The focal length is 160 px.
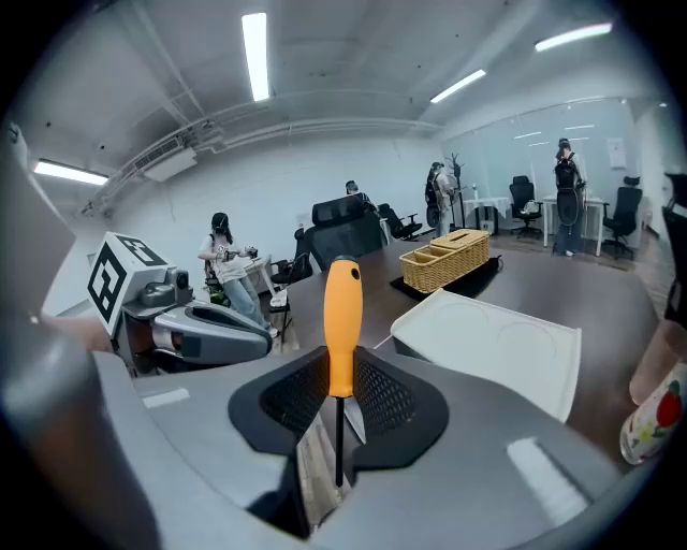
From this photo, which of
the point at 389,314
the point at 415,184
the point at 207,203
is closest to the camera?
the point at 389,314

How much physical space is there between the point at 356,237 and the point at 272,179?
2.462 m

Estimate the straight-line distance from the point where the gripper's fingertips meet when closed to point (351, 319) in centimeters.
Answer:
2.1

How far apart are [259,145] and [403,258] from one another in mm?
3363

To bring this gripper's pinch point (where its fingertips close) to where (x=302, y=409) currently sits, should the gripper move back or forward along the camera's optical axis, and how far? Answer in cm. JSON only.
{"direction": "back", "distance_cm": 3.5}

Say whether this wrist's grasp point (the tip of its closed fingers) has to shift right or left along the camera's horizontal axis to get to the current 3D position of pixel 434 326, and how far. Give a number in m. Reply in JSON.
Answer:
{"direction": "right", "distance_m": 0.143}

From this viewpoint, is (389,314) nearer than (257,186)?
Yes

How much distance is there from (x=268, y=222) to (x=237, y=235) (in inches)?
24.43

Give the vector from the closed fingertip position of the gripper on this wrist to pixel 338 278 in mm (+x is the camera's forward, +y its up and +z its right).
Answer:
(10, 45, 3)

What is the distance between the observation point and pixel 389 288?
51.4 centimetres

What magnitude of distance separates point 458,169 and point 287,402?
12.316 feet

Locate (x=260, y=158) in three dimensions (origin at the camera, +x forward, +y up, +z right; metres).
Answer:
(2.406, 1.987, -1.510)

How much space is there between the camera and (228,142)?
190.1 centimetres

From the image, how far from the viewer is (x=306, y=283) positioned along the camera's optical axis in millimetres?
818

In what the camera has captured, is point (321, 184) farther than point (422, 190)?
No

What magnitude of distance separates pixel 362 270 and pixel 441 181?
2.839 meters

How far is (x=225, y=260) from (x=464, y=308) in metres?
1.719

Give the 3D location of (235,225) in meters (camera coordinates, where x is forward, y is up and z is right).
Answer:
(2.536, 0.775, -1.938)

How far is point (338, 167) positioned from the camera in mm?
2819

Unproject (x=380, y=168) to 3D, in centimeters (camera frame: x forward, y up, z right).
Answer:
(304.3, 210.6, 77.2)

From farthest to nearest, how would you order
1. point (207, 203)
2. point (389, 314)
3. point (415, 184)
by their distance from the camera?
point (415, 184), point (207, 203), point (389, 314)

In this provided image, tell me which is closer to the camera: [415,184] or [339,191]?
[339,191]

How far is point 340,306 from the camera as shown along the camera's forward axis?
0.111m

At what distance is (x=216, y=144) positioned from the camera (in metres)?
1.847

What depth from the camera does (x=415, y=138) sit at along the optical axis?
312.9 centimetres

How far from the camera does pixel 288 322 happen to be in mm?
1841

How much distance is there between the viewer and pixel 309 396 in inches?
3.10
